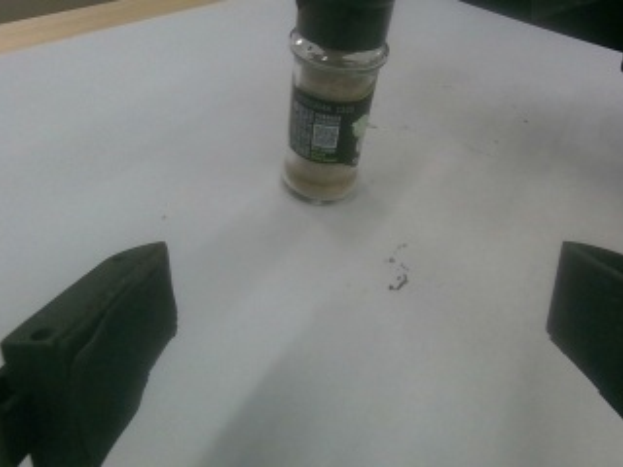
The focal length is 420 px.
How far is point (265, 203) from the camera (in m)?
0.217
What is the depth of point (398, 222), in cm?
22.0
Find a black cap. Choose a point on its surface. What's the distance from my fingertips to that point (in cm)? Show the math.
Where the fingertips would meet: at (355, 261), depth ~ 11.4 cm
Black cap: at (343, 24), depth ~ 15.5 cm
Forward = object depth - fingertip depth = 15.5 - 11.4 = 4.1 cm
Right of the fingertips ~ -0.1 cm
Down from the fingertips ~ -8.5 cm
Distance = sqrt(forward**2 + right**2 + down**2) = sqrt(4.1**2 + (-0.1)**2 + (-8.5)**2) = 9.4 cm
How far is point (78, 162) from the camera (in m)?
0.221
